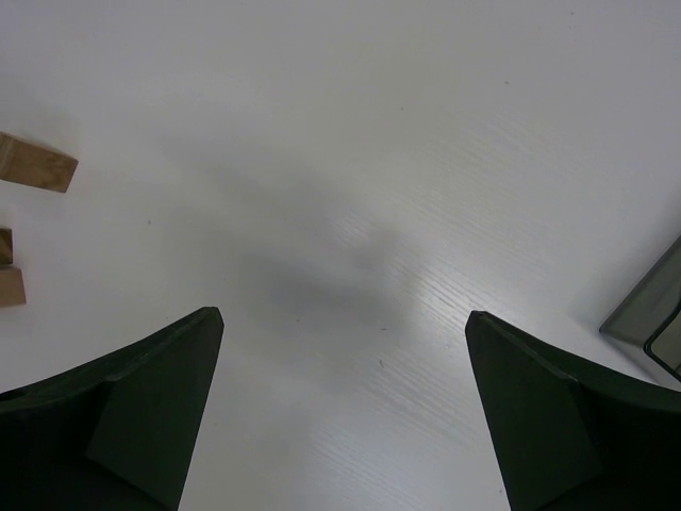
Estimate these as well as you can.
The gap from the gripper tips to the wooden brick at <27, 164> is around 11.4 inches.
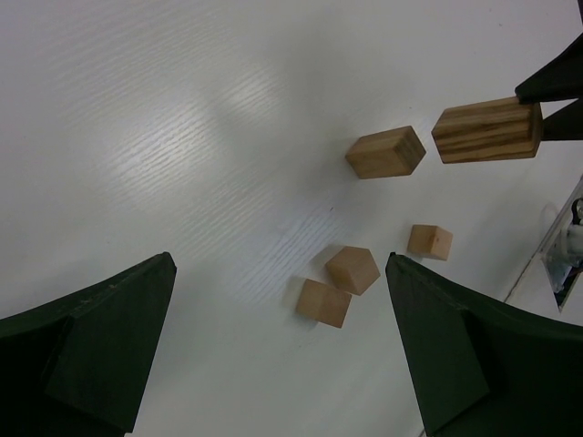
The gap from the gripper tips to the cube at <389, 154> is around 6.9 inches.
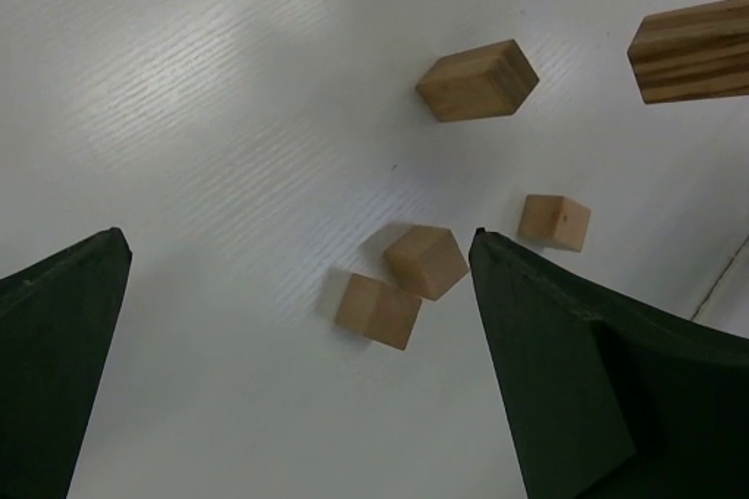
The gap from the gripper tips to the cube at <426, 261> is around 7.0 inches.
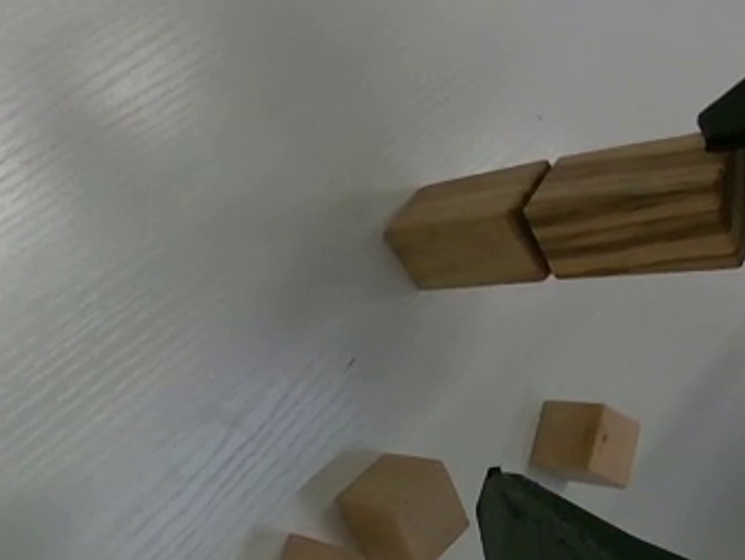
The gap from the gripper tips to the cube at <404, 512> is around 6.3 inches.
